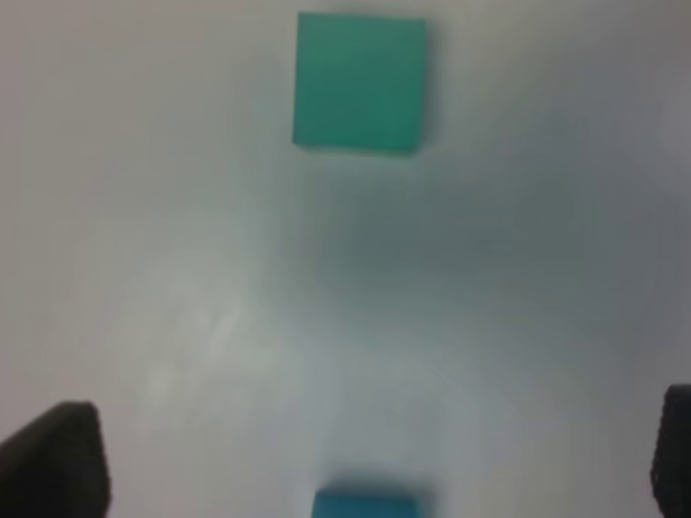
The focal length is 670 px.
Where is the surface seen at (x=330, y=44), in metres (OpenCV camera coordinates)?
(-0.005, -0.067, 0.214)

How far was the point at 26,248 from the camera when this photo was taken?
0.839ft

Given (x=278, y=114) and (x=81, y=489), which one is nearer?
(x=81, y=489)

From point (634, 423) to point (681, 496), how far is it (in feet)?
0.528

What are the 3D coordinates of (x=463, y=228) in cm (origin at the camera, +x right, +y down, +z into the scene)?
(4.5, -1.2, 25.6)

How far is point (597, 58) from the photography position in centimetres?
25.3

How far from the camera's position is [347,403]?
10.21 inches

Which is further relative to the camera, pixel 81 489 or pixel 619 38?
pixel 619 38

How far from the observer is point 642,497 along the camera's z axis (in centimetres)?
26.1

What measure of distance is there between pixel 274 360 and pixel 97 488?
0.469ft

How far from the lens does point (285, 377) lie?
0.259 meters

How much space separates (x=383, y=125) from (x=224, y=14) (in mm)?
80

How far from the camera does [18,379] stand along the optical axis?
25.8 centimetres

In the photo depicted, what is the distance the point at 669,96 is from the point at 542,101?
0.153 feet

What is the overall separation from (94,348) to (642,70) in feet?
0.753

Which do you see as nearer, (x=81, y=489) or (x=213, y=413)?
(x=81, y=489)

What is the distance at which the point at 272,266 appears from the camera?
256 mm

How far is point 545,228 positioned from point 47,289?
7.44 inches

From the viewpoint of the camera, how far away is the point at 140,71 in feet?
0.828

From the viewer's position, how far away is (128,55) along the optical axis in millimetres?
252

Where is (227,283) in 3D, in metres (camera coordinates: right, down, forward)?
(-0.045, 0.009, 0.257)
